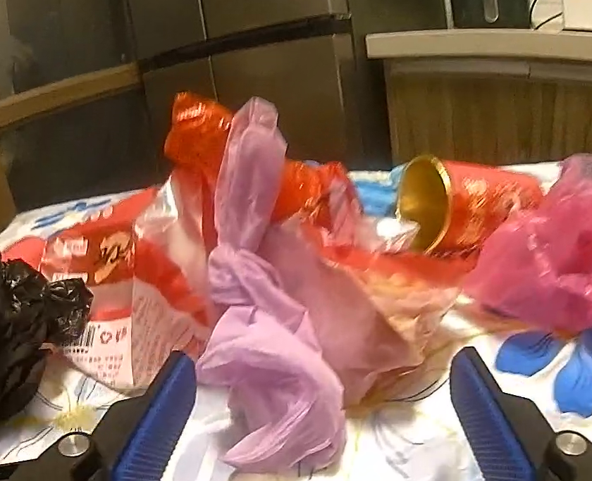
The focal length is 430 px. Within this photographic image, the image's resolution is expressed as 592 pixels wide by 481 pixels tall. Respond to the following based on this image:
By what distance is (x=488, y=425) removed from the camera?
0.279 ft

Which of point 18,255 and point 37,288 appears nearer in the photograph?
point 37,288

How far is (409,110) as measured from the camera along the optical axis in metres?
0.903

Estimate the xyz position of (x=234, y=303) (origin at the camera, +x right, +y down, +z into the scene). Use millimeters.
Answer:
(-24, 24, 167)

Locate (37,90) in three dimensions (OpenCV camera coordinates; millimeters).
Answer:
(-734, -424, 1024)

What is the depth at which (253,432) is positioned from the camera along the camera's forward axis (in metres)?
0.158

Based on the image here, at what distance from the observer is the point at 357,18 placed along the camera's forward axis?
836 millimetres

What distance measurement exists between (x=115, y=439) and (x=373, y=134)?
927 mm

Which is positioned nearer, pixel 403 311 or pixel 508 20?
pixel 403 311

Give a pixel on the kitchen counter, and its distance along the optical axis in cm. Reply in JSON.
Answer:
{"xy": [569, 53], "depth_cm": 62.5}

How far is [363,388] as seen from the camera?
0.531 feet

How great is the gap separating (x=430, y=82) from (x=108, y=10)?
1036 millimetres

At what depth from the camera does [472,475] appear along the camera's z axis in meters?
0.132

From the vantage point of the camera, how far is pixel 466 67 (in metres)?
0.777

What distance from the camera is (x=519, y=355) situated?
178 millimetres

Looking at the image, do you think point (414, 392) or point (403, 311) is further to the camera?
point (414, 392)

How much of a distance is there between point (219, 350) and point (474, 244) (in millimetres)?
164

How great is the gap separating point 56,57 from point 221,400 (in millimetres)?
1271
